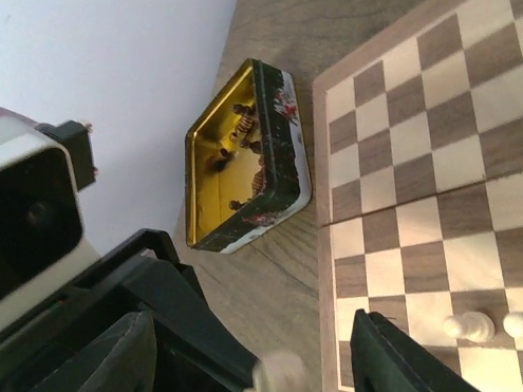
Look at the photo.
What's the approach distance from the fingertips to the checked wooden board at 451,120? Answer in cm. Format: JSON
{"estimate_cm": 17.9}
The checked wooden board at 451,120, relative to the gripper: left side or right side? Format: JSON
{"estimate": "right"}
